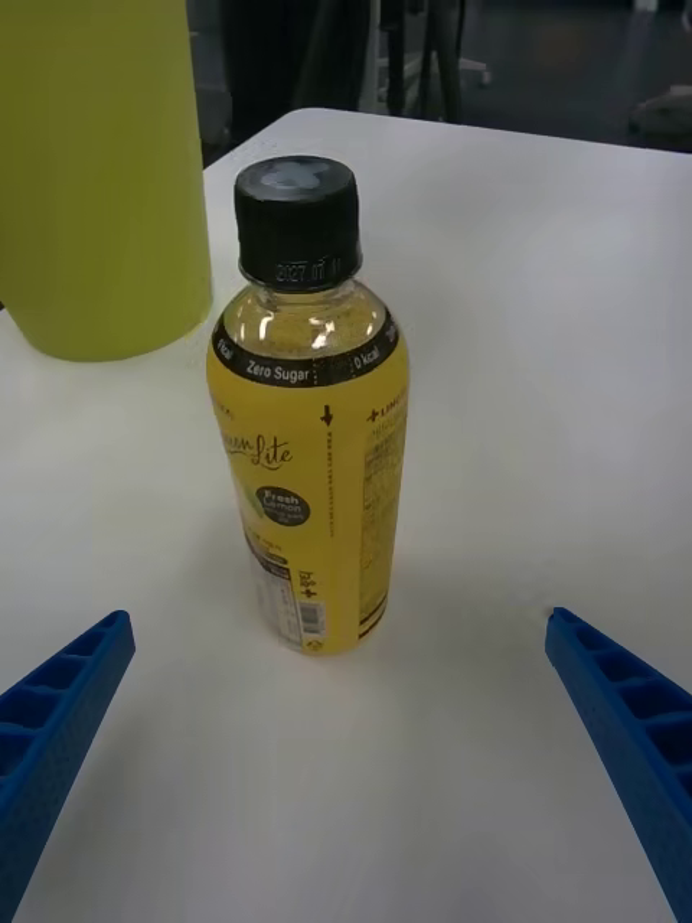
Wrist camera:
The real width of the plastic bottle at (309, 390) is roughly 0.057 m.
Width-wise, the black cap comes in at 0.029 m.
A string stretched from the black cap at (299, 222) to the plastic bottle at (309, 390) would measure 0.041 m.
